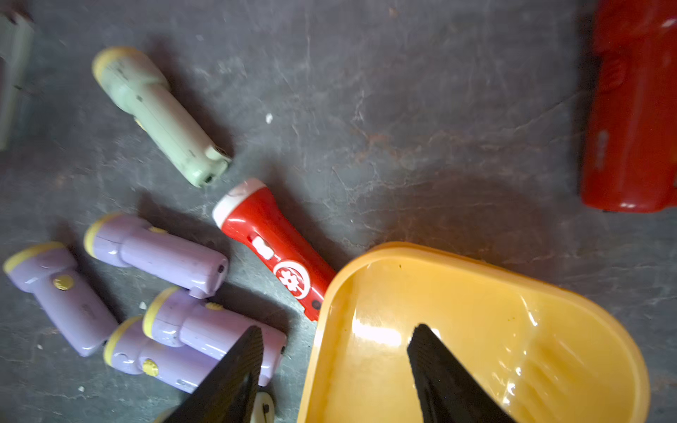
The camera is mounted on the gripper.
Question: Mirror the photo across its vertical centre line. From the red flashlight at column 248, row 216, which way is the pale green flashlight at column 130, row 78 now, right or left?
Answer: Right.

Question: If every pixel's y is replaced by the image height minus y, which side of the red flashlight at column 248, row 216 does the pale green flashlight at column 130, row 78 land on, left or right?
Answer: Left.

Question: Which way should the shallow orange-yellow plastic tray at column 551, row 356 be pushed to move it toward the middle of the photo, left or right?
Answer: Left.

